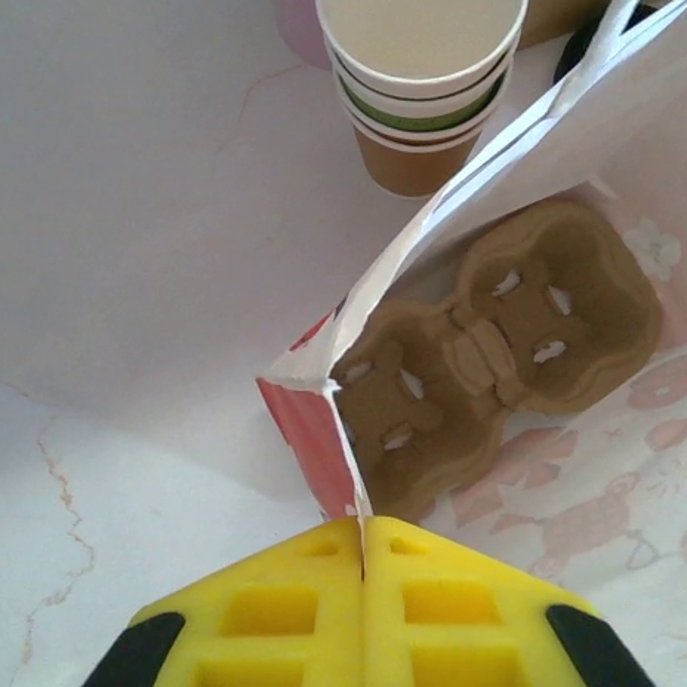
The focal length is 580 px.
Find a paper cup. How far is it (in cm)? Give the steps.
Position in the image: (412, 36)
Edge pixels: (326, 37), (517, 37)
Size in pixels = 517 - 326 = 191 px
True size ≈ 7.8 cm
Depth = focal length · true size / size in pixels = 580 · 7.8 / 191 = 23.7 cm
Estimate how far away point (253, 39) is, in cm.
41.2
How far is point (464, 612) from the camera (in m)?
0.072
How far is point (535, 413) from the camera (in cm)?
31.7
